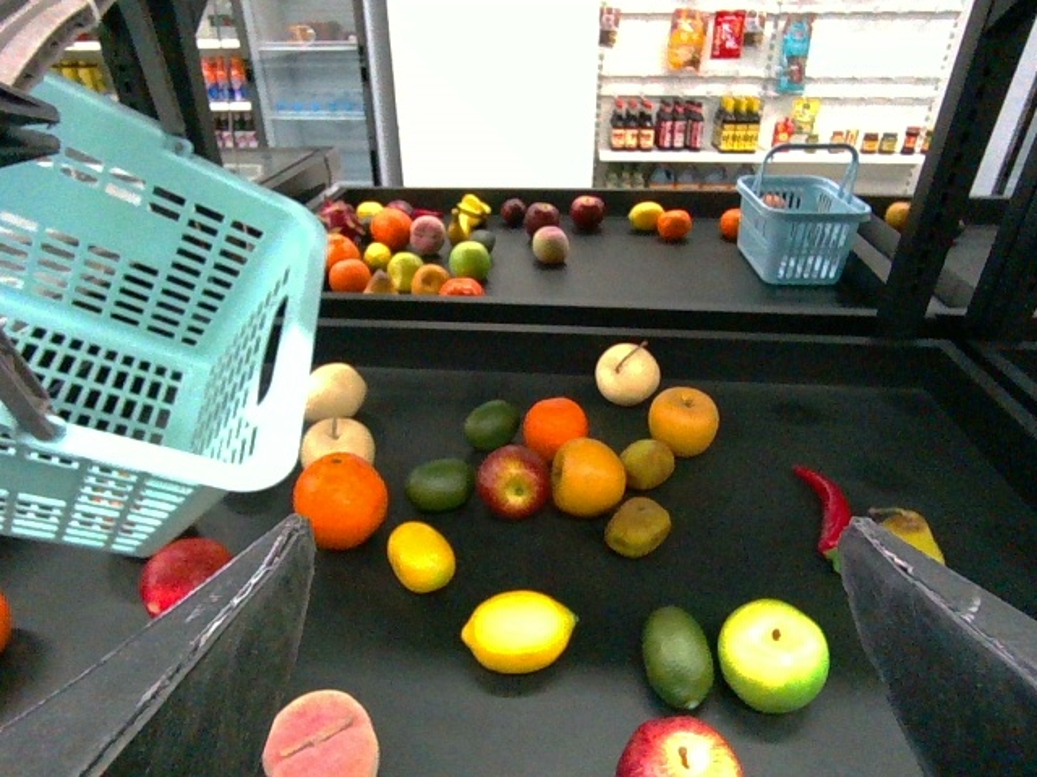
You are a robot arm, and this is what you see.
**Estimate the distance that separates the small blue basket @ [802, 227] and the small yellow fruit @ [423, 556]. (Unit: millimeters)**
1174 millimeters.

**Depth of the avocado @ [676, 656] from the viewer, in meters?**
0.525 meters.

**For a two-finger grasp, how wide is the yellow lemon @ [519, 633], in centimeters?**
8.0 centimeters.

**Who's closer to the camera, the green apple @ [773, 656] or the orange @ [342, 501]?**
The green apple.

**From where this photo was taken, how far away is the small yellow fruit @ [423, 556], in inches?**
24.3 inches.

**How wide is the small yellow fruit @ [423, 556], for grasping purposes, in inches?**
2.4 inches.

